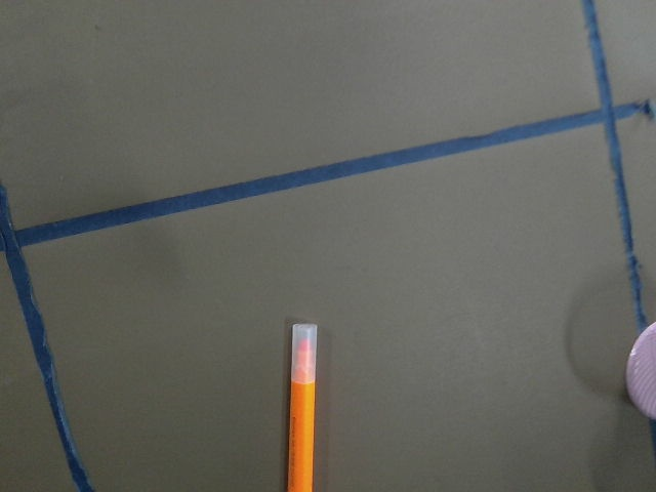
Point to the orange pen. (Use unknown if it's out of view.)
(302, 410)
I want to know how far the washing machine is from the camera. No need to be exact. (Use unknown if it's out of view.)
unknown
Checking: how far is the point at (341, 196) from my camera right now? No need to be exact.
Depth: 0.31 metres.
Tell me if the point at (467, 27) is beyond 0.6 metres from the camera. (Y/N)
N
